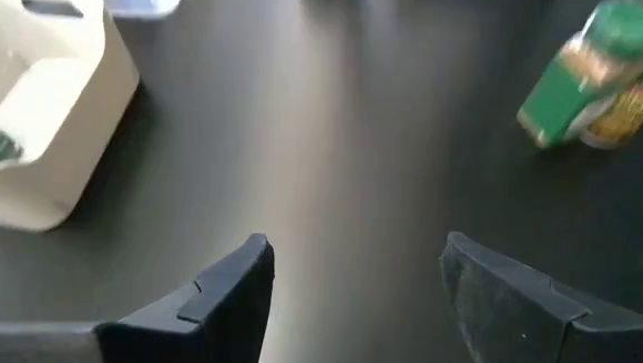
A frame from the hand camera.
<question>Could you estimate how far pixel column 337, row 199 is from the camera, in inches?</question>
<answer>Depth: 11.7 inches.</answer>
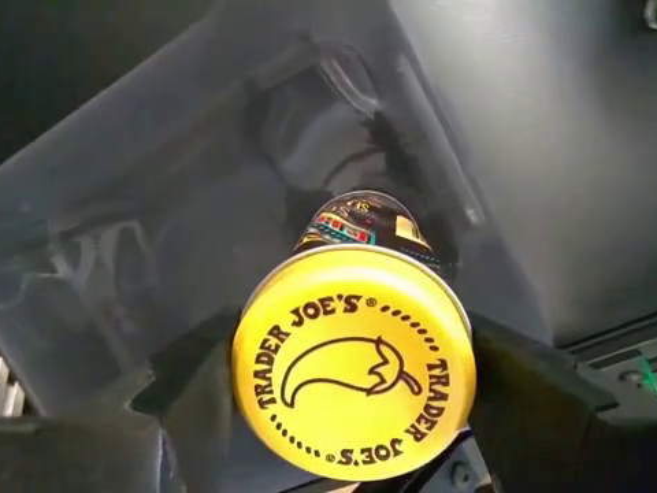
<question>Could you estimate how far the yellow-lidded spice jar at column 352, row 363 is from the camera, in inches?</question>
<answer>Depth: 3.1 inches.</answer>
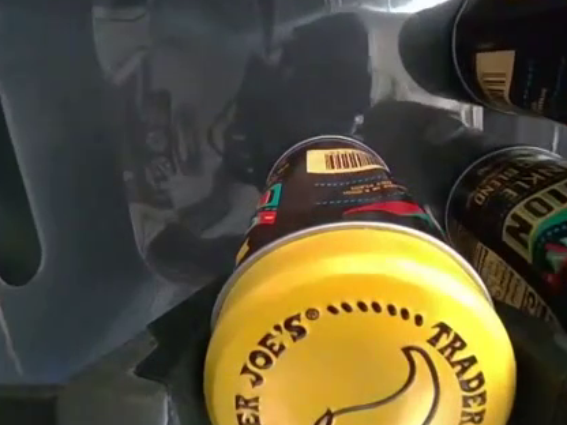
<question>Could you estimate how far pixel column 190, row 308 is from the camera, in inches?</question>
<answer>Depth: 3.3 inches.</answer>
